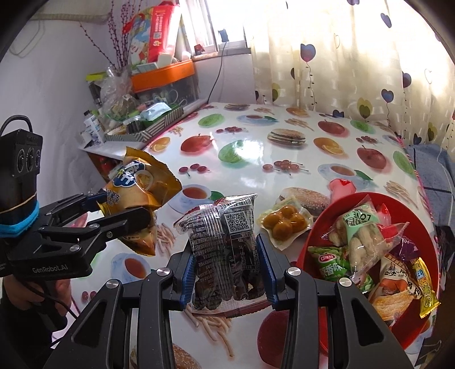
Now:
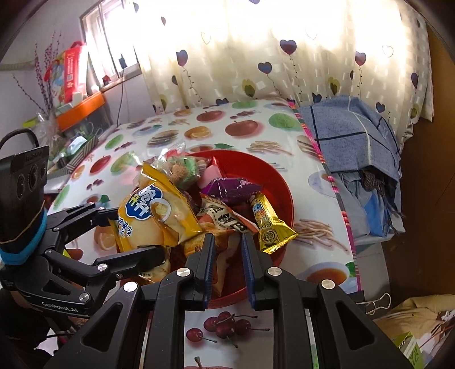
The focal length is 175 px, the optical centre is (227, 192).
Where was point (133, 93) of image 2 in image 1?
[232, 72]
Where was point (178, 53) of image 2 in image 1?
[303, 46]
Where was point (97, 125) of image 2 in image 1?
[182, 94]
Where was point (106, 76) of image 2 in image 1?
[198, 45]
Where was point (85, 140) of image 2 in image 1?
[169, 109]
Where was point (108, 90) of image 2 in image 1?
[201, 61]
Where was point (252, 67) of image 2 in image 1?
[374, 90]
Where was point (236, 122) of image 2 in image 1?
[365, 147]
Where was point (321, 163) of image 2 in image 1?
[432, 222]
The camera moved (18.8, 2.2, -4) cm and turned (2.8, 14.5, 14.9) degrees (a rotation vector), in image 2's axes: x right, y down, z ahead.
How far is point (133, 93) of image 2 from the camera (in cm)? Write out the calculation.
In image 1: (232, 72)
Lens distortion: too large to triangulate
Depth by eye ≈ 63.9 cm
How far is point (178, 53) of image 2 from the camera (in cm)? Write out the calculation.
In image 1: (303, 46)
Lens distortion: too large to triangulate
Depth by eye ≈ 44.7 cm
